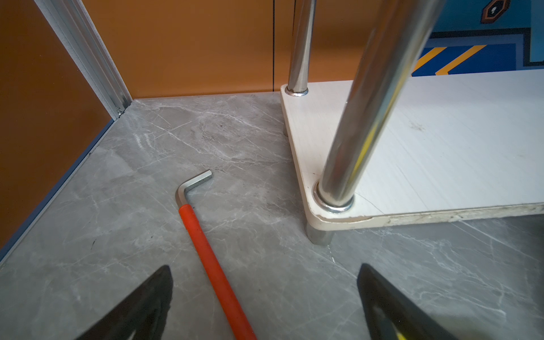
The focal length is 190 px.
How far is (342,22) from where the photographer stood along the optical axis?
35.7 cm

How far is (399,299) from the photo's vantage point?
0.231 feet

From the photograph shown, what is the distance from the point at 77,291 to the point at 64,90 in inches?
11.41

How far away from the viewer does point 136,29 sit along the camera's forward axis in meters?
0.34

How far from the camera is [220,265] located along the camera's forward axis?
0.18m

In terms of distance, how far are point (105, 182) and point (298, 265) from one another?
258mm

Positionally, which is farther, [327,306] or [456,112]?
[456,112]

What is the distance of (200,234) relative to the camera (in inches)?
7.25

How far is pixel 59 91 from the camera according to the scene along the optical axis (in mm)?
288

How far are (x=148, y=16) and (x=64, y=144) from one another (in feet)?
0.79

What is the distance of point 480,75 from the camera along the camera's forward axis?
0.871 feet

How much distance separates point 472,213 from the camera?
0.452 ft

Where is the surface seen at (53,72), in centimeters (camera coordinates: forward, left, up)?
(28.6, 31.7, 13.3)

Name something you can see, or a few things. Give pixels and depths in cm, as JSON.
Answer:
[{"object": "red-handled hex key", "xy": [213, 267], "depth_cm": 16.3}]

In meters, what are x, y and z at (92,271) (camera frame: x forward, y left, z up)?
(0.177, 0.160, -0.091)

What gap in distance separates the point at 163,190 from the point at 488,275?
331mm

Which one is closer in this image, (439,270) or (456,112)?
(439,270)

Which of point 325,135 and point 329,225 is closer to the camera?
point 329,225
